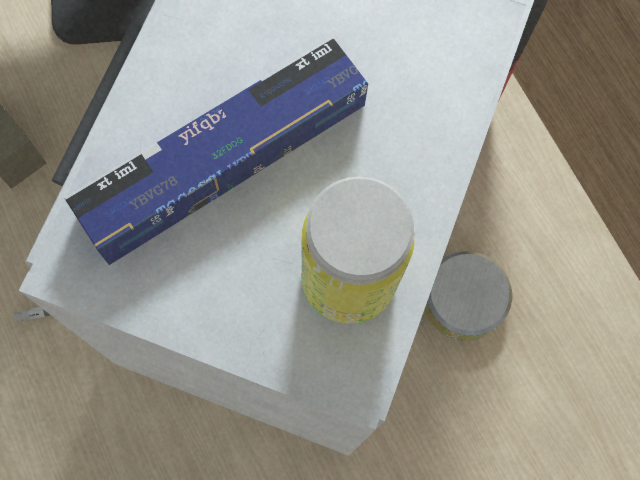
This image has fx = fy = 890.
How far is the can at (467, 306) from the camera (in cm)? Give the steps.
Actual size ≈ 8.6 cm
Edge pixels: (456, 338), (485, 256)
Apparent size = √((485 − 456)² + (338 − 256)²) = 87 px
Distance from the camera = focal length × actual size / apparent size = 890 × 8.6 / 87 = 88.0 cm
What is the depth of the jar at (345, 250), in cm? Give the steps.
Actual size ≈ 6.1 cm
Edge pixels: (301, 250), (412, 250)
Apparent size = 412 − 301 = 111 px
Distance from the camera = focal length × actual size / apparent size = 890 × 6.1 / 111 = 48.9 cm
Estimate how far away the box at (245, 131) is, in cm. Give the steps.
Actual size ≈ 20.3 cm
Edge pixels: (86, 232), (353, 65)
Apparent size = √((353 − 86)² + (232 − 65)²) = 315 px
Distance from the camera = focal length × actual size / apparent size = 890 × 20.3 / 315 = 57.4 cm
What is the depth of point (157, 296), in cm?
57.5
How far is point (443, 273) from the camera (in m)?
0.872
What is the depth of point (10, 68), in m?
0.963
